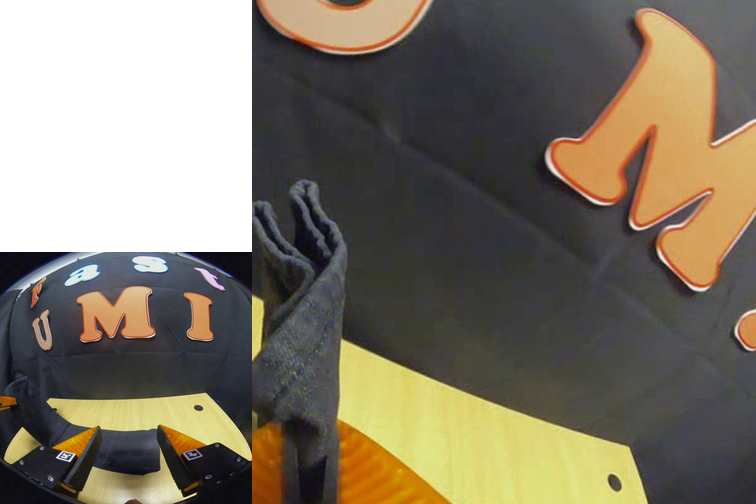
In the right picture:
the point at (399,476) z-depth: 9.1 cm
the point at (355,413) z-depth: 38.8 cm
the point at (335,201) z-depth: 39.8 cm
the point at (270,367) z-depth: 9.3 cm
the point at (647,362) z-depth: 64.8 cm
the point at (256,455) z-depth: 8.4 cm
